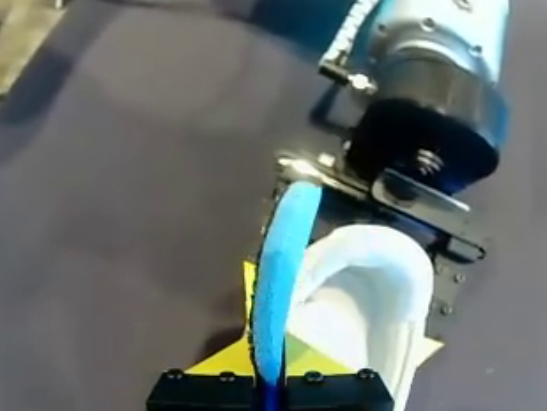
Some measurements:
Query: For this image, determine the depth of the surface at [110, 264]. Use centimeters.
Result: About 24.0 centimeters.
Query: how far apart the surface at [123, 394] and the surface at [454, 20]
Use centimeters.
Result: About 31.7 centimeters.
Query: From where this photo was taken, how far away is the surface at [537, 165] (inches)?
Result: About 10.8 inches.
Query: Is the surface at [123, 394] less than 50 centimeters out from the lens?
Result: Yes.
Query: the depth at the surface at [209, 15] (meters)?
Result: About 0.322 meters.
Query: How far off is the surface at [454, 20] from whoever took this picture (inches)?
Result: About 7.4 inches.
